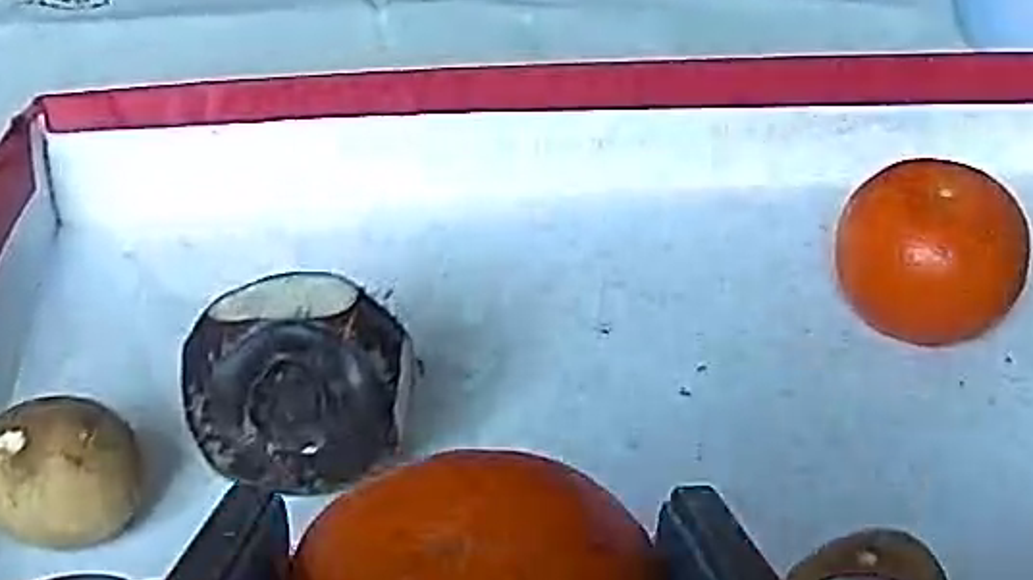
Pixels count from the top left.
1. If the photo is trimmed a little at a time from the top, which of the dark root chunk or the small mandarin seen at (935,251) gets cut off first?
A) the small mandarin B) the dark root chunk
A
2. If you listed the objects in the order a Hebrew reader scans a line, which comes first, the dark root chunk or the small mandarin seen at (935,251)?
A) the dark root chunk B) the small mandarin
B
3. If the frame stays fixed, which way must the picture move to put the dark root chunk in the centre, left or right?
A) right B) left
A
4. If the picture stays fixed, which way must the frame move to put the pale brown fruit seen at (54,473) in the centre, left or right?
A) right B) left
B
5. Which direction, left or right, would you tug the pale brown fruit seen at (54,473) to get it farther from the middle of the image?
A) right B) left
B
6. Suppose another picture is butted against this photo's right edge. Is the small mandarin seen at (935,251) nearer that shared border than the opposite edge?
A) yes B) no
A
